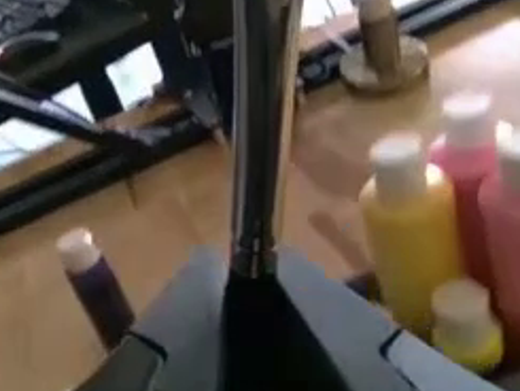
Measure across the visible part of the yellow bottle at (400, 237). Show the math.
Physical size ≈ 4.6 cm
Endpoints: (367, 242), (457, 229)
Size in the image = √((457 − 367)² + (242 − 229)²) = 91 px
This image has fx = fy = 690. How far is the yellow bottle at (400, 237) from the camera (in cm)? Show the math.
Distance = focal length × physical size ÷ size in the image = 690 × 4.6 ÷ 91 = 34.9 cm
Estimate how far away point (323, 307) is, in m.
0.081
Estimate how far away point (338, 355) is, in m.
0.069
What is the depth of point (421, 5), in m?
0.888
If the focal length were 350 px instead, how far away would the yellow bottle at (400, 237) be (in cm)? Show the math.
Distance = focal length × physical size ÷ size in the image = 350 × 4.6 ÷ 91 = 17.7 cm
